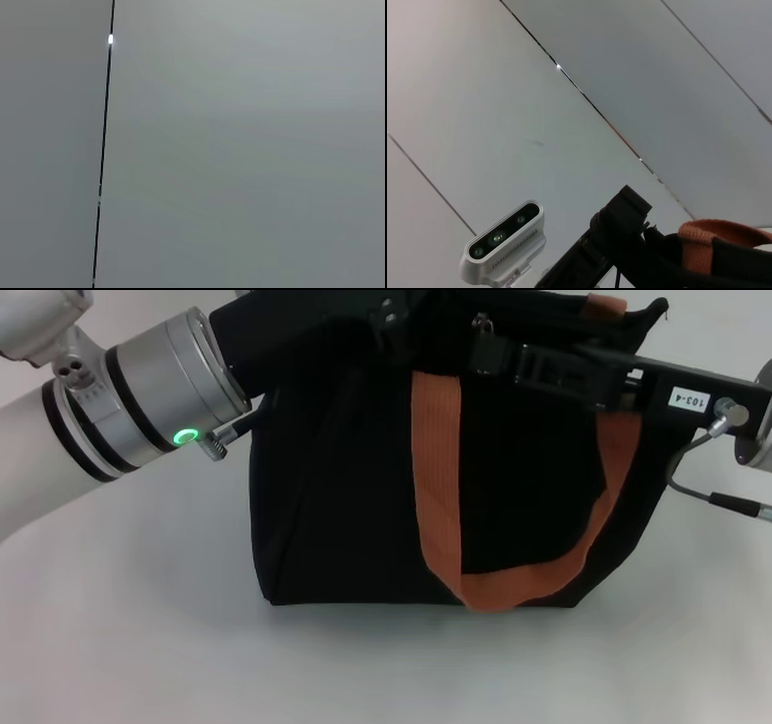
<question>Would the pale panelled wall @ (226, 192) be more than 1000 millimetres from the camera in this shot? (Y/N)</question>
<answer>N</answer>
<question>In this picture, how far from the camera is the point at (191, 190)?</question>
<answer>In this image, the depth of the point at (191, 190) is roughly 819 millimetres.</answer>
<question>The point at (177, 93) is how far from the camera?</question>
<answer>In camera coordinates, the point at (177, 93) has a depth of 866 millimetres.</answer>
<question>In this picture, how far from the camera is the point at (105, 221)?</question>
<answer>The camera sees the point at (105, 221) at a depth of 824 millimetres.</answer>
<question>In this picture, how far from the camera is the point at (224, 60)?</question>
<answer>The camera sees the point at (224, 60) at a depth of 868 millimetres.</answer>
